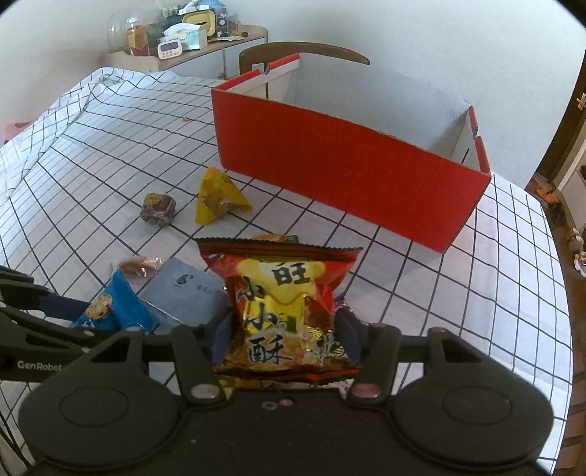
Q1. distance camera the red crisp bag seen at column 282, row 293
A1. Around 0.134m

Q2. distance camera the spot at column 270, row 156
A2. Around 0.277m

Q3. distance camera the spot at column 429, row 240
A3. Around 0.254m

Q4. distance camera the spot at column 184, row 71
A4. Around 0.681m

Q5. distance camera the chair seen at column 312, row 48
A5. Around 0.761m

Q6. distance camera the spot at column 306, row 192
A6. Around 0.295m

